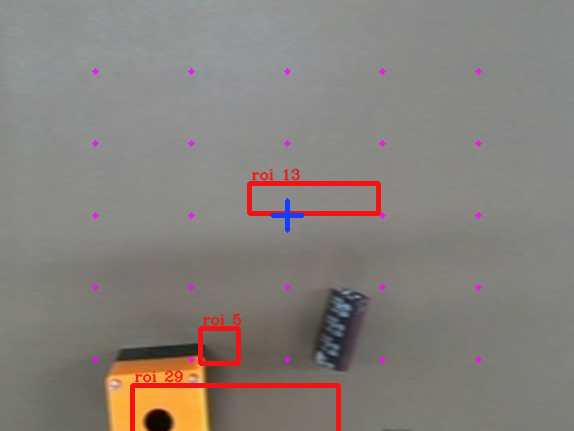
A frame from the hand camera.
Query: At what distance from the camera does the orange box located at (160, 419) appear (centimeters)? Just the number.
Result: 51.8
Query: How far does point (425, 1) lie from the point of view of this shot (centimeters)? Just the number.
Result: 54.2
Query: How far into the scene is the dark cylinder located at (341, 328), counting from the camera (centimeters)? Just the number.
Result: 54.7
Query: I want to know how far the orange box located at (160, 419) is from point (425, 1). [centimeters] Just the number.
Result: 38.8
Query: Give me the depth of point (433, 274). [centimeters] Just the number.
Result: 57.6
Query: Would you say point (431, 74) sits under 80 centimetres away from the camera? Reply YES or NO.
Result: YES
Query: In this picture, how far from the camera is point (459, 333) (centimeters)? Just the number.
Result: 58.7
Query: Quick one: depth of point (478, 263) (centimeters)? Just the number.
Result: 57.9
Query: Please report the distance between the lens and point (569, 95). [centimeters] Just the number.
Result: 56.5
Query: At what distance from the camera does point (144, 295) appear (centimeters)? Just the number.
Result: 55.5
